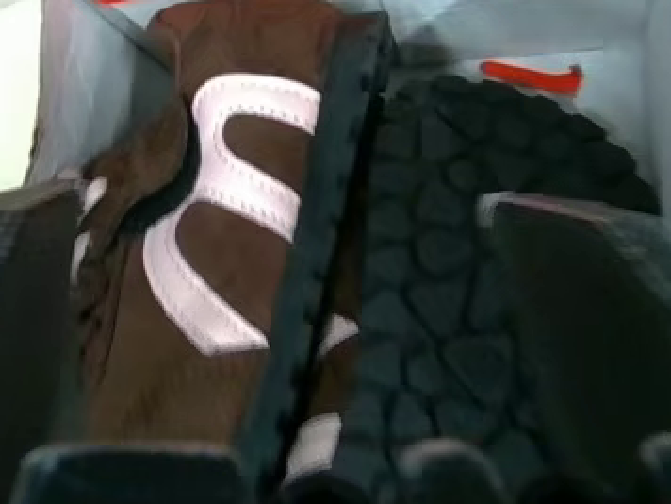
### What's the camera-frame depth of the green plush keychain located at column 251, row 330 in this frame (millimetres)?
I don't see any green plush keychain in this image.

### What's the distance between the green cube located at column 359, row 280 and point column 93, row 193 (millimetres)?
This photo doesn't show any green cube.

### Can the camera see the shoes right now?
yes

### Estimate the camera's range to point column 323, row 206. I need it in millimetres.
It's 160 mm away.

